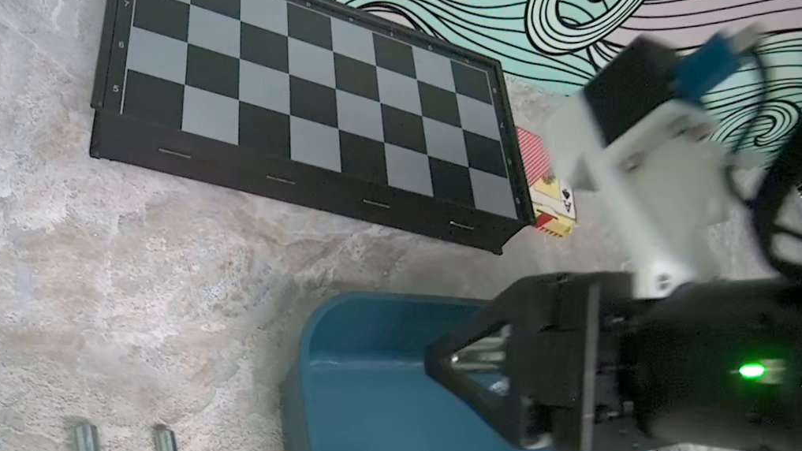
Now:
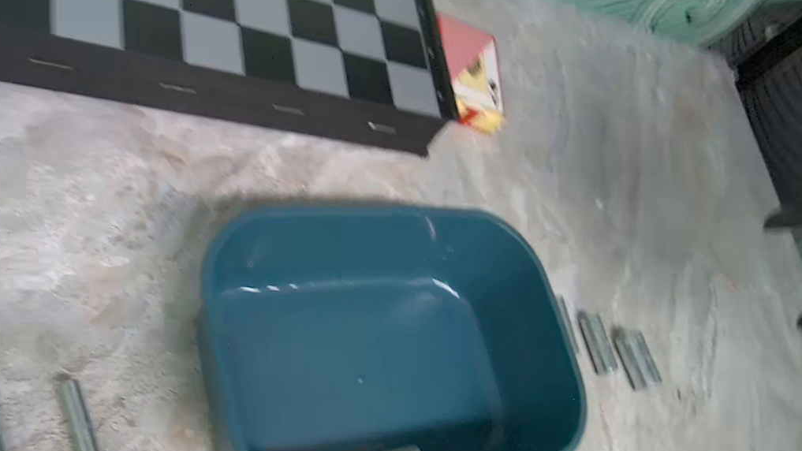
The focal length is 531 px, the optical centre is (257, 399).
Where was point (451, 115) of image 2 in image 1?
[527, 218]
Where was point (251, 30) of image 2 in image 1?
[350, 134]
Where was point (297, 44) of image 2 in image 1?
[389, 149]
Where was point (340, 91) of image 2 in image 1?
[425, 191]
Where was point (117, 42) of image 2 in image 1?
[234, 138]
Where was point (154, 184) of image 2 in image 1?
[252, 261]
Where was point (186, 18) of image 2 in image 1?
[294, 122]
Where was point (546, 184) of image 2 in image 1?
hidden
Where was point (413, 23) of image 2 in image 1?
[494, 135]
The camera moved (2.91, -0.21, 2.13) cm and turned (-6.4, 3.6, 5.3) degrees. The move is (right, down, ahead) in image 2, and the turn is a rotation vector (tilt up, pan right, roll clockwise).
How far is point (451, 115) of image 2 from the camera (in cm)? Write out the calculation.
Match in image 1: (527, 218)
Lens distortion: small, but non-square pixels can throw off triangulation
Depth by eye: about 40.2 cm
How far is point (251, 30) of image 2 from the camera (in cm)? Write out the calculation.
Match in image 1: (350, 134)
Lens distortion: small, but non-square pixels can throw off triangulation
Depth by eye: about 36.1 cm
